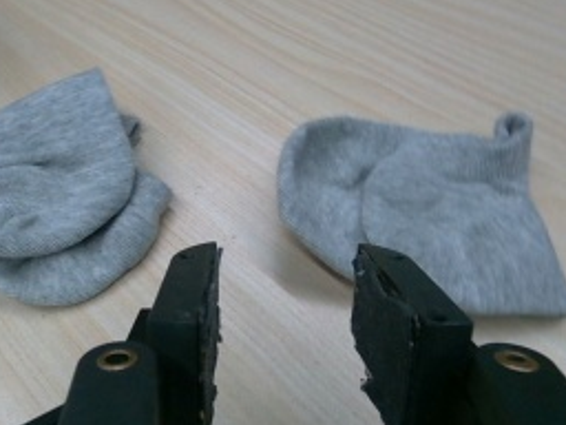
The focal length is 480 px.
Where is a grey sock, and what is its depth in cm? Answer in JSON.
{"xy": [423, 191], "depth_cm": 16.7}
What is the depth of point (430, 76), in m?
0.221
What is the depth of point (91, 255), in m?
0.168
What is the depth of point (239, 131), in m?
0.206
